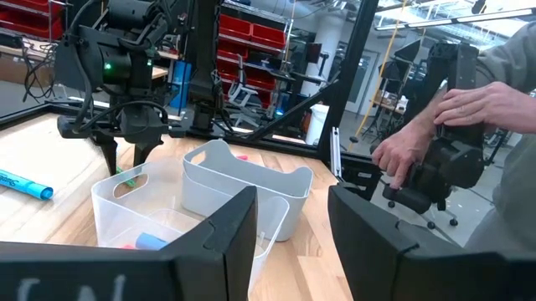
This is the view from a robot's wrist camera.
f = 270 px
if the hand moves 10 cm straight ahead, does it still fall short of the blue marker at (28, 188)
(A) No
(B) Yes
B
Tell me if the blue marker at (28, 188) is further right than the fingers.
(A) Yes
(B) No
B
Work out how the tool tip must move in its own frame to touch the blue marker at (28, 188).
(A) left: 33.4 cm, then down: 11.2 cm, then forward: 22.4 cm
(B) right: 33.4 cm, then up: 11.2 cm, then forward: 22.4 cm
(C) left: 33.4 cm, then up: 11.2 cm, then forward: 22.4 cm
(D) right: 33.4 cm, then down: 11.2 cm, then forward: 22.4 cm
A
